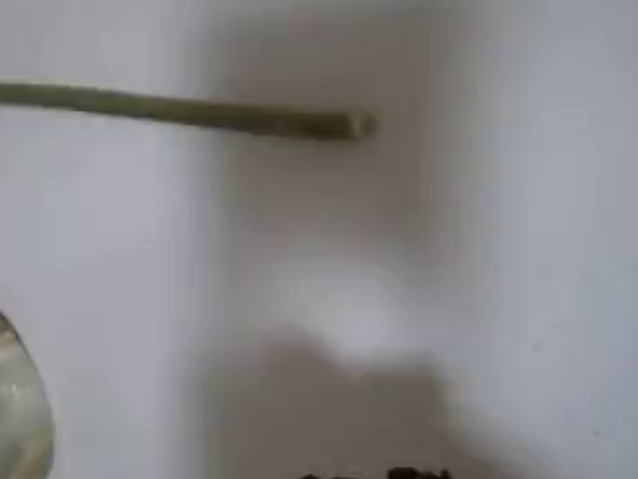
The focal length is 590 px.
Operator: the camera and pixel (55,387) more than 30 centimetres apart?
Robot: No.
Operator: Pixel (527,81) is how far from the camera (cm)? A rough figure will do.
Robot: Around 9 centimetres.
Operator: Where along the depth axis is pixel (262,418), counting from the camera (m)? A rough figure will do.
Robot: Pixel (262,418) sits about 0.12 metres away.
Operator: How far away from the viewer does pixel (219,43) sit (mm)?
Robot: It's roughly 110 millimetres from the lens.
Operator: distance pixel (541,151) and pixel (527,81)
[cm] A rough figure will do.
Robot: The distance is about 1 centimetre.
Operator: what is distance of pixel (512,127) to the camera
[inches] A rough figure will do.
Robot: 4 inches.
